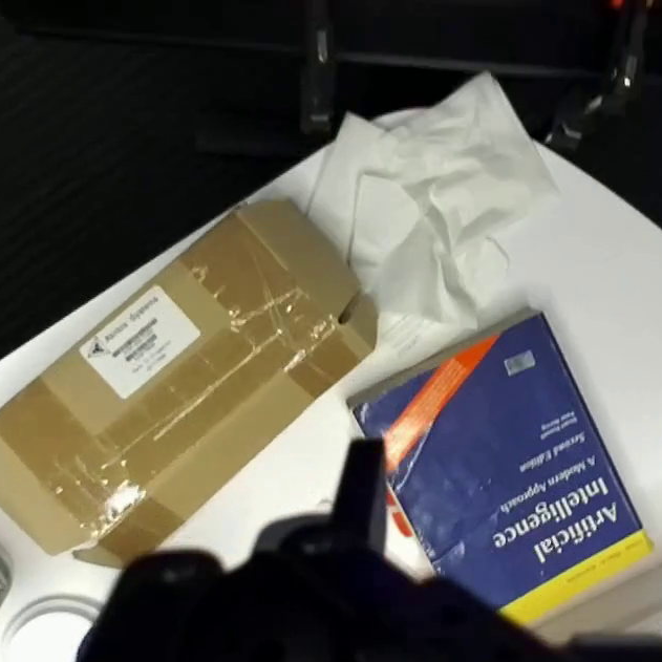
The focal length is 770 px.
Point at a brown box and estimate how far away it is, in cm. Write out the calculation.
Location: (188, 388)
Opposite edges: (19, 527), (340, 254)
Apparent span = sqrt((340 - 19)^2 + (527 - 254)^2) = 421 px
Physical span: about 31.7 cm
Distance = focal length * physical span / apparent span = 770 * 31.7 / 421 = 58.0 cm
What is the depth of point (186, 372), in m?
0.572
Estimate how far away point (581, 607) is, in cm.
70.4
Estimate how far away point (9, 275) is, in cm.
126.4
